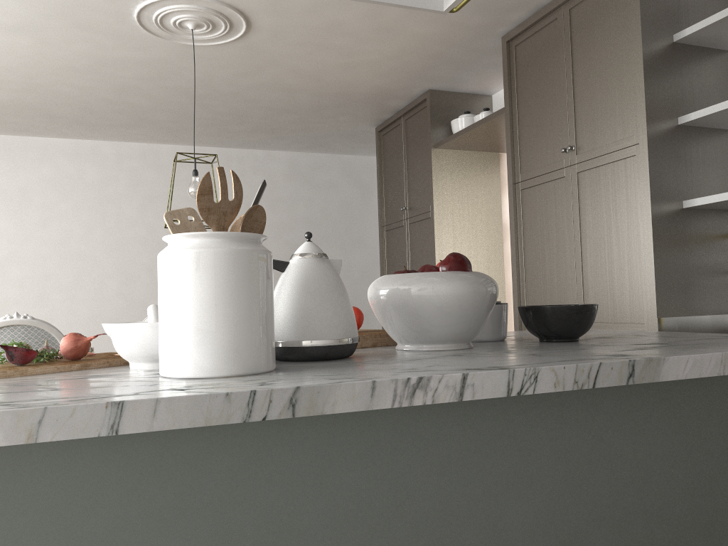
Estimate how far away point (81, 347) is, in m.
1.120
